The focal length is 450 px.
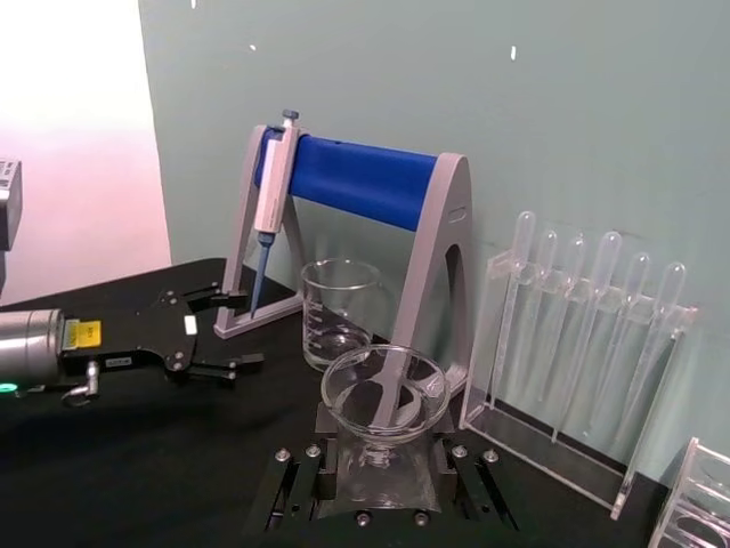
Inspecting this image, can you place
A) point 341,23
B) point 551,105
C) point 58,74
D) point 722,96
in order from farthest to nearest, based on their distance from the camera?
point 58,74
point 341,23
point 551,105
point 722,96

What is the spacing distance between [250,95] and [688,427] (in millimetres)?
693

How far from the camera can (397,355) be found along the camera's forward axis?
16.4 cm

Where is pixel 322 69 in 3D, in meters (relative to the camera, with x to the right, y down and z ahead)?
(-0.052, -0.266, 0.581)

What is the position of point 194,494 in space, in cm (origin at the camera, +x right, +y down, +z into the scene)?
(-13.9, 18.3, 37.0)

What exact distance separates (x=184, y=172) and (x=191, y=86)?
182 millimetres

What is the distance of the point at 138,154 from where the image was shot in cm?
91.6

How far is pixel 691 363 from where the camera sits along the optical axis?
371mm

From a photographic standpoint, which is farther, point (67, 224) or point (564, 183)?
point (67, 224)

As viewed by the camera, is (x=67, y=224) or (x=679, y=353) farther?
(x=67, y=224)

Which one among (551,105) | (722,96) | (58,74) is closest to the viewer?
(722,96)

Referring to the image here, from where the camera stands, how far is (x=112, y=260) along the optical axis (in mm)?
960

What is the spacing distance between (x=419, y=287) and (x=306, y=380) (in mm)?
206

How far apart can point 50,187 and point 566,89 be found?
881 millimetres

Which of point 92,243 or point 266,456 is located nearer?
point 266,456

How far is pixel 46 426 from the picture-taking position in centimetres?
43.3

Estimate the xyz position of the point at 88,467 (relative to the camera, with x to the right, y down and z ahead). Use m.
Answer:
(-0.241, 0.170, 0.391)

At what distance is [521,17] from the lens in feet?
1.297

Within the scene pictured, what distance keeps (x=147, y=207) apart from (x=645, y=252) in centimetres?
92.9

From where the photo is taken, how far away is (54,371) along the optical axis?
0.326m

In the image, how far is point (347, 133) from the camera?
1.900 feet

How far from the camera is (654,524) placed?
36.7 centimetres

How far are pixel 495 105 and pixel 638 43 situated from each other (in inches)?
4.88
